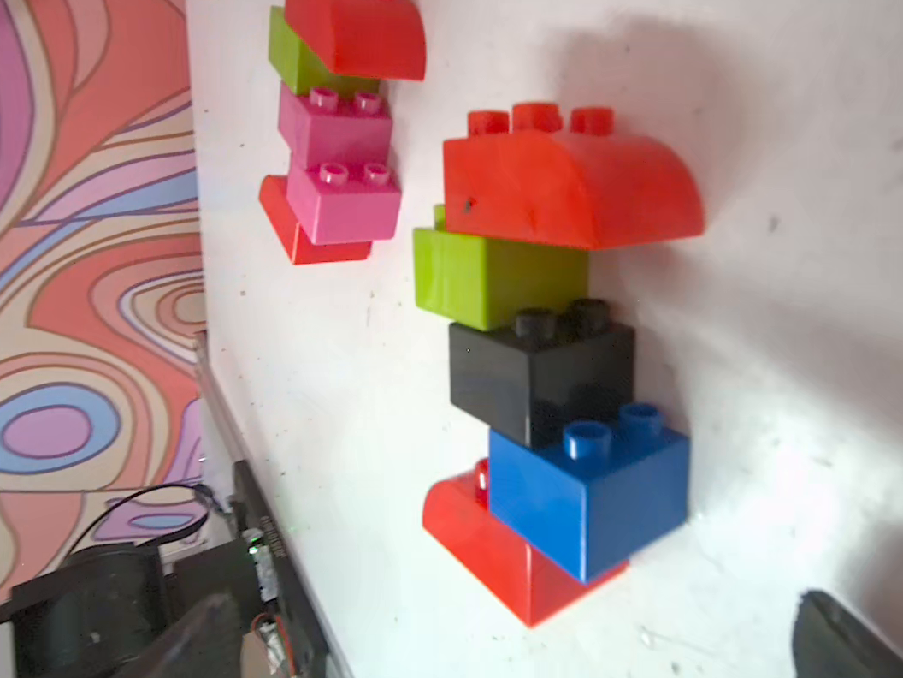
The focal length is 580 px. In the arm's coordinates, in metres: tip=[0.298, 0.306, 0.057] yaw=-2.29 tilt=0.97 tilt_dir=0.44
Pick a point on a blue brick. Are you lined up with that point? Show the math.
Blue brick: pixel (590, 496)
Where the gripper would land if lowered straight down: (713, 528)
Error right in the image: about -0.007 m
Error up in the image: about 0.013 m
Image right, in the arm's axes = (cos(yaw), sin(yaw)) = (cos(-2.29), sin(-2.29)) = (-0.659, -0.752)
Image up, in the arm's axes = (-sin(yaw), cos(yaw)) = (0.752, -0.659)
Move = error right * image right + error up * image up = -0.007 * (-0.659, -0.752) + 0.013 * (0.752, -0.659) = (0.014, -0.003) m
Goal = tip + move = (0.298, 0.306) + (0.014, -0.003) = (0.312, 0.303) m
Distance to move = sqrt(0.014^2 + (-0.003)^2) = 0.014 m
Lined up (within 0.02 m)? 0.014 < 0.02, so yes
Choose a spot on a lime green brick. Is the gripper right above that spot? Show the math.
Lime green brick: pixel (482, 279)
Where the gripper would land if lowered straight down: (713, 528)
Error right in the image: about -0.038 m
Error up in the image: about 0.050 m
Image right, in the arm's axes = (cos(yaw), sin(yaw)) = (cos(-2.29), sin(-2.29)) = (-0.659, -0.752)
Image up, in the arm's axes = (-sin(yaw), cos(yaw)) = (0.752, -0.659)
Move = error right * image right + error up * image up = -0.038 * (-0.659, -0.752) + 0.050 * (0.752, -0.659) = (0.063, -0.004) m
Goal = tip + move = (0.298, 0.306) + (0.063, -0.004) = (0.361, 0.302) m
Distance to move = sqrt(0.063^2 + (-0.004)^2) = 0.063 m
Lined up (within 0.02 m)? 0.063 >= 0.02, so no
